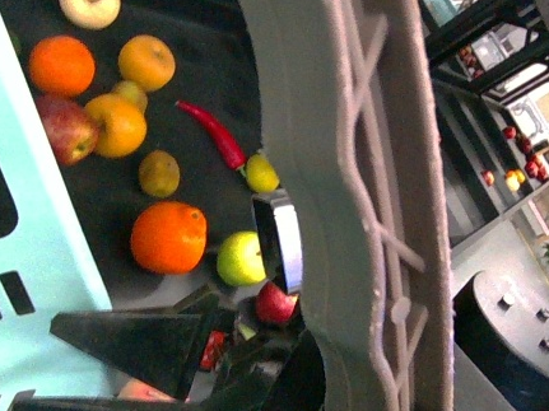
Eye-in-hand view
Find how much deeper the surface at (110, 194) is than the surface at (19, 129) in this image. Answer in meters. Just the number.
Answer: 0.471
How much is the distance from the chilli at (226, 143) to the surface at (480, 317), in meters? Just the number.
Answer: 0.725
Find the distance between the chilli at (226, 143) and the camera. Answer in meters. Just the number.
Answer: 0.880
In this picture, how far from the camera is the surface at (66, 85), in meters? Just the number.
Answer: 0.645
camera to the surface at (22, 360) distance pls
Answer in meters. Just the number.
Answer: 0.233
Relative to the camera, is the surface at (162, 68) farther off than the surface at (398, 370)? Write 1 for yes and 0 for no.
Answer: 1
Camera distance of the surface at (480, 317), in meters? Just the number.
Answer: 0.189
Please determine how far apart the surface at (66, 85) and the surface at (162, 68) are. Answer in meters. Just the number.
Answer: 0.166
